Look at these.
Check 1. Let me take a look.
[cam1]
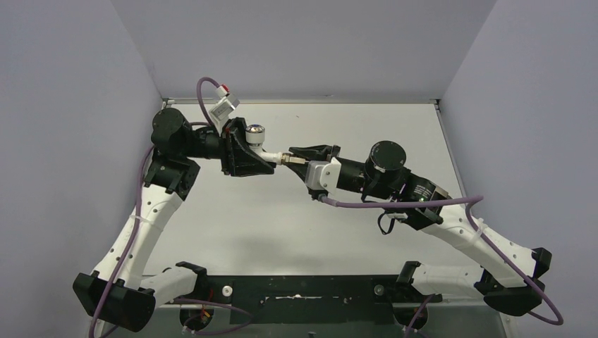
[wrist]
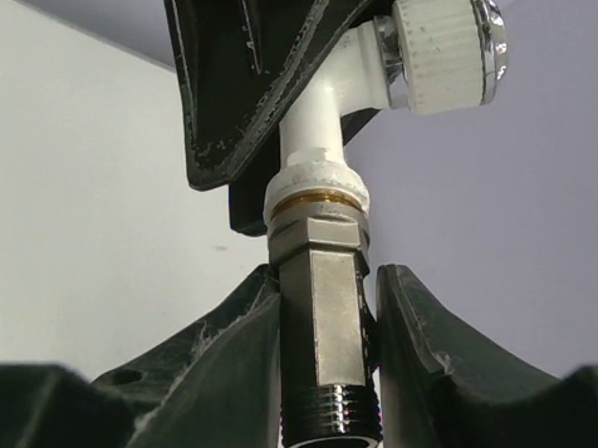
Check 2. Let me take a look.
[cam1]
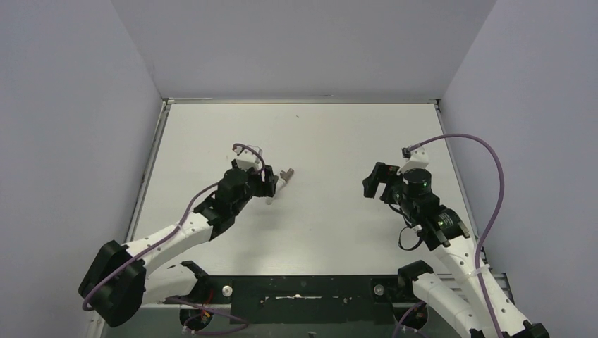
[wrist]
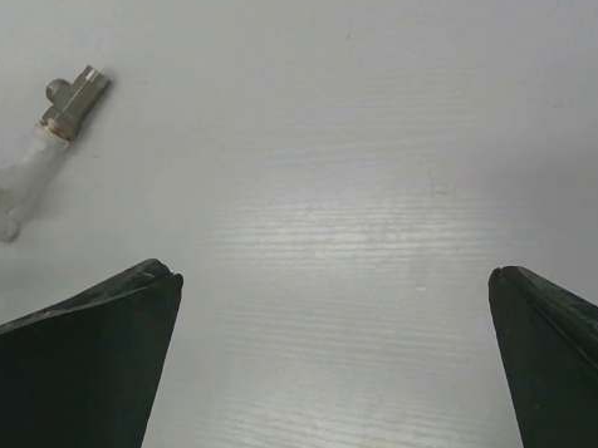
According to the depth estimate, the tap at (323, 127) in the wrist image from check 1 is 15.4 cm from the camera.
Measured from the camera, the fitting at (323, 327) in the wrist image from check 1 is 11.8 cm away.
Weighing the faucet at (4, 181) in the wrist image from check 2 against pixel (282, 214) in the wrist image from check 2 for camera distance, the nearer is pixel (282, 214) in the wrist image from check 2.
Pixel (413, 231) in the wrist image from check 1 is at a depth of 86.9 cm.
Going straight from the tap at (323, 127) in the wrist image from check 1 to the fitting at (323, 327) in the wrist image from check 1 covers 6.2 cm.
